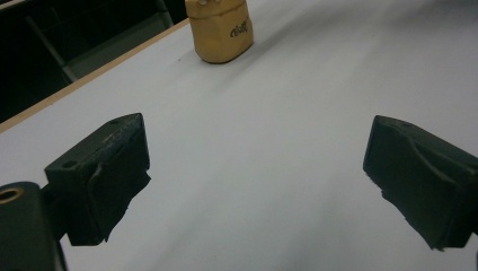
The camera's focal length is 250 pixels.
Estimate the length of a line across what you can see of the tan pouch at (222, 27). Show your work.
Physical size ≈ 7.7 cm
Edges: (193, 34), (251, 21)
Size in the image = √((251 − 193)² + (34 − 21)²) = 59 px
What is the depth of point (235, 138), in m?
0.21
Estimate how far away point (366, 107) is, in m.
0.20
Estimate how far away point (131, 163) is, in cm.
8.5
